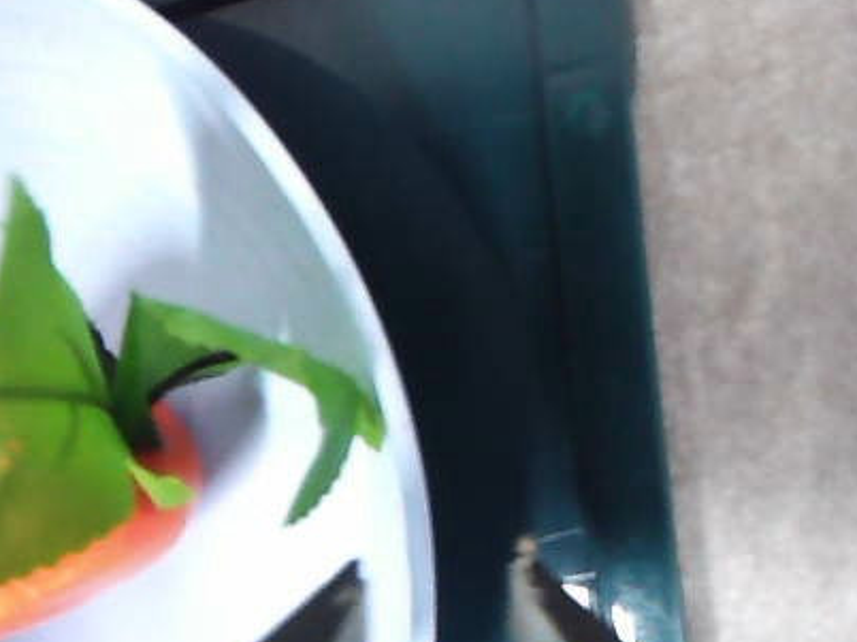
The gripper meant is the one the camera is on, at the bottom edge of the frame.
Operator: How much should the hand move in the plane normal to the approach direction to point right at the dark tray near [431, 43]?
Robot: left 0.2 cm, up 7.0 cm
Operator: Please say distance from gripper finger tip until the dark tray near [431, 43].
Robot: approx. 8.4 cm
